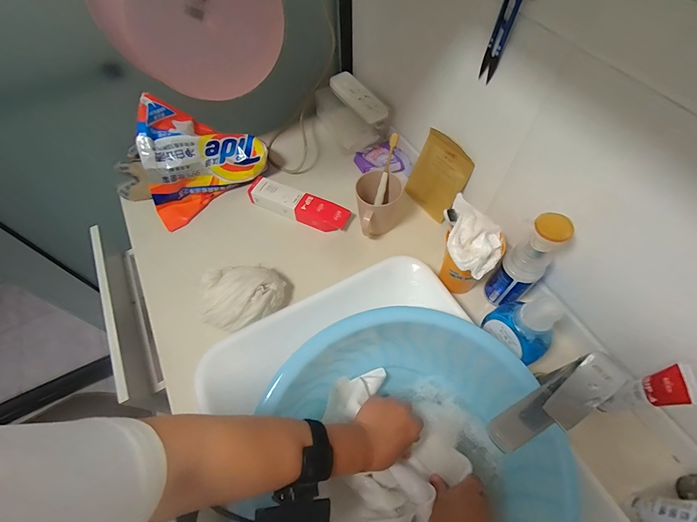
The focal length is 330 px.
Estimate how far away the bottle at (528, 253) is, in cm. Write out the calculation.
Edges: (564, 215), (491, 304)
True size ≈ 17.0 cm
Size in the image = sqrt((564 - 491)^2 + (304 - 215)^2) = 115 px
Distance = focal length * true size / size in the image = 330 * 17.0 / 115 = 48.8 cm
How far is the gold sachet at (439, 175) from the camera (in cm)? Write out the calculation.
Edges: (456, 142), (423, 208)
True size ≈ 13.9 cm
Size in the image = sqrt((456 - 423)^2 + (208 - 142)^2) = 74 px
Distance = focal length * true size / size in the image = 330 * 13.9 / 74 = 62.0 cm
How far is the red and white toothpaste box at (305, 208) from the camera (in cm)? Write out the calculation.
Edges: (250, 186), (347, 224)
True size ≈ 21.3 cm
Size in the image = sqrt((347 - 250)^2 + (224 - 186)^2) = 104 px
Distance = focal length * true size / size in the image = 330 * 21.3 / 104 = 67.6 cm
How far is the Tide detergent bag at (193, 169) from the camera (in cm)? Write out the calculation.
Edges: (170, 105), (170, 231)
True size ≈ 25.4 cm
Size in the image = 231 - 105 = 126 px
Distance = focal length * true size / size in the image = 330 * 25.4 / 126 = 66.5 cm
